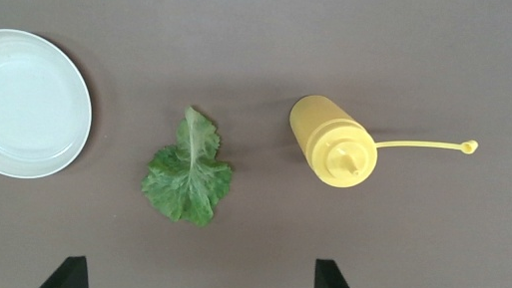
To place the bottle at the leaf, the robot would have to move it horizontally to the left in the image.
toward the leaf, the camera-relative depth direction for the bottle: farther
